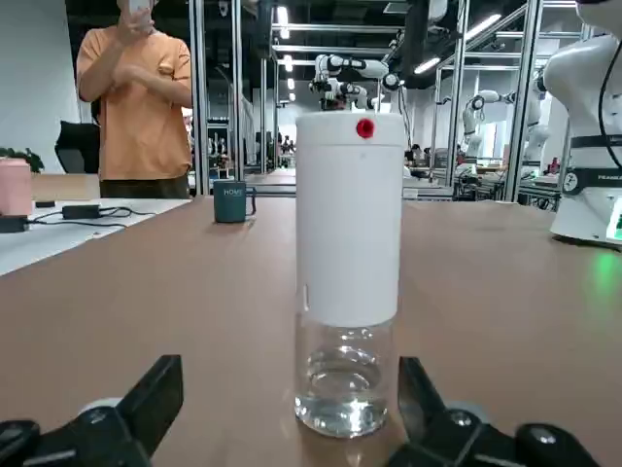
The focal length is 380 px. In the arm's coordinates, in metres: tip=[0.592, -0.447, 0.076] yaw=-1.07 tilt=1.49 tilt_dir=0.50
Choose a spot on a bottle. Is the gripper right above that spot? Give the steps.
Bottle: pixel (351, 153)
Where the gripper would land: below the picture
Offset right in the picture ≈ 0.026 m
Offset up in the picture ≈ 0.047 m
Picture right, in the arm's axes = (cos(yaw), sin(yaw)) = (cos(-1.07), sin(-1.07)) = (0.480, -0.877)
Picture up, in the arm's axes = (-sin(yaw), cos(yaw)) = (0.877, 0.480)
Move = offset right × picture right + offset up × picture up = 0.026 × (0.480, -0.877) + 0.047 × (0.877, 0.480) = (0.054, 0.000) m
Goal = tip + move = (0.592, -0.447) + (0.054, 0.000) = (0.646, -0.447) m
Distance to move = √(0.054² + 0.000²) = 0.054 m
Lined up (within 0.02 m)? 0.054 ≥ 0.02, so no
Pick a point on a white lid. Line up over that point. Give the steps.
White lid: pixel (321, 128)
Where the gripper would land: below the picture
Offset right in the picture ≈ 0.011 m
Offset up in the picture ≈ 0.052 m
Picture right, in the arm's axes = (cos(yaw), sin(yaw)) = (cos(-1.07), sin(-1.07)) = (0.480, -0.877)
Picture up, in the arm's axes = (-sin(yaw), cos(yaw)) = (0.877, 0.480)
Move = offset right × picture right + offset up × picture up = 0.011 × (0.480, -0.877) + 0.052 × (0.877, 0.480) = (0.051, 0.015) m
Goal = tip + move = (0.592, -0.447) + (0.051, 0.015) = (0.643, -0.432) m
Distance to move = √(0.051² + 0.015²) = 0.053 m
Lined up before moving (within 0.02 m)? 0.053 ≥ 0.02, so no
